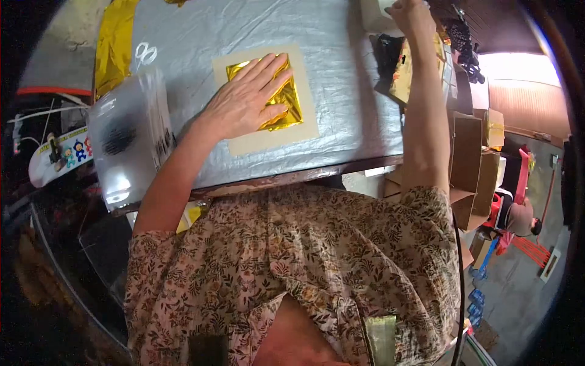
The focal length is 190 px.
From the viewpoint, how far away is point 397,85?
0.972ft

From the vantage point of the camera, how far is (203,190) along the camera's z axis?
1.044 ft

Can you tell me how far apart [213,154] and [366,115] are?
1.006 feet

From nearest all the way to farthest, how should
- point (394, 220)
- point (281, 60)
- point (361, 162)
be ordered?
point (394, 220)
point (281, 60)
point (361, 162)

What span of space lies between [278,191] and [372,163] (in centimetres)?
20.2

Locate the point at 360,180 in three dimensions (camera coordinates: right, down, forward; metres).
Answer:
(0.460, -0.013, 1.148)

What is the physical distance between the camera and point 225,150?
32.1 centimetres

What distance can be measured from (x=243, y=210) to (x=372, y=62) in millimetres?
398

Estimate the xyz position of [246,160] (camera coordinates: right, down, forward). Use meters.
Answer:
(-0.076, -0.040, 0.330)

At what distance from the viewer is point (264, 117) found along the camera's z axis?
0.30 m

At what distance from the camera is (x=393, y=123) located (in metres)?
0.35

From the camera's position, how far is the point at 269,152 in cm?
33.4

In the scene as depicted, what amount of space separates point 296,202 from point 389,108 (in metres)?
0.28

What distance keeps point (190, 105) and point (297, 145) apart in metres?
0.21

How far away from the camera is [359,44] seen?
0.30 meters

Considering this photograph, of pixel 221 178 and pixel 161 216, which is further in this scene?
pixel 221 178

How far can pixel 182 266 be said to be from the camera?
20.2 cm

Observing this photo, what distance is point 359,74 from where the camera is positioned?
1.035 ft

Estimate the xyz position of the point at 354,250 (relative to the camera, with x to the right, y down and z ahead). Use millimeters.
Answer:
(86, 89, 224)

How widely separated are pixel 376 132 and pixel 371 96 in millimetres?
77

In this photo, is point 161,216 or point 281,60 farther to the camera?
point 281,60

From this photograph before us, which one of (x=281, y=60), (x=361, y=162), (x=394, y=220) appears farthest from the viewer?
(x=361, y=162)
